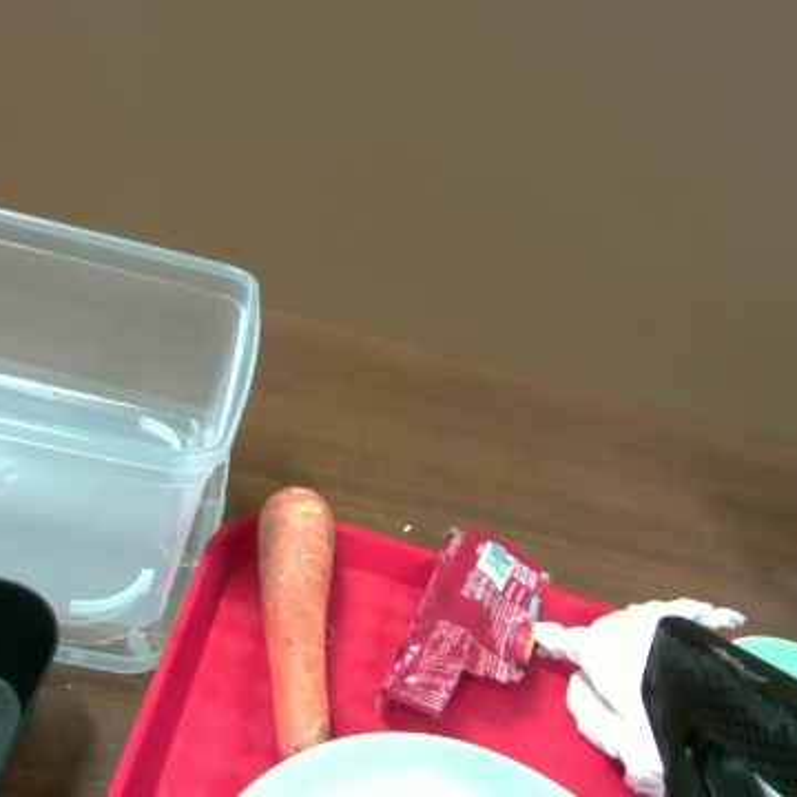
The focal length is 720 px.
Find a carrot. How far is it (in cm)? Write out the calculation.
Position in the image: (297, 523)
Edges: (264, 622), (324, 622)
Size in pixels = 324 - 264 = 60 px
Physical size ≈ 2.5 cm
Depth = focal length · physical size / size in pixels = 720 · 2.5 / 60 = 30.0 cm
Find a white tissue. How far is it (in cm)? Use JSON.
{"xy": [607, 645], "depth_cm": 31.8}
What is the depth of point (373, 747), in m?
0.255
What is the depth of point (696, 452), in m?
0.594
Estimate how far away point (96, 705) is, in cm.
26.7
